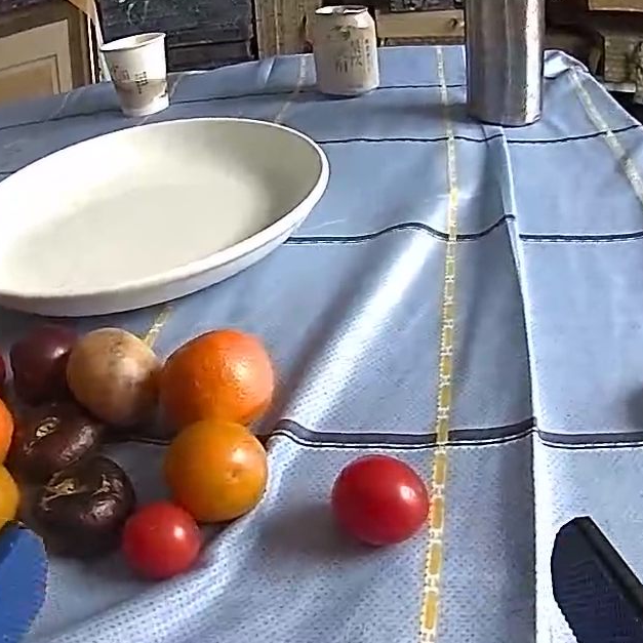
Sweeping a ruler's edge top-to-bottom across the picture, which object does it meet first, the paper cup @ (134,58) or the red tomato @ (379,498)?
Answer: The paper cup.
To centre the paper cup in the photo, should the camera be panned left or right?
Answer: Left.
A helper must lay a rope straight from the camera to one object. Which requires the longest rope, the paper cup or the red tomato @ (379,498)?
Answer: The paper cup.
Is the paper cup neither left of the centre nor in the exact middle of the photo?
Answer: No.
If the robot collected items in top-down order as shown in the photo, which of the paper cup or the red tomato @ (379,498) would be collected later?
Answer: The red tomato.
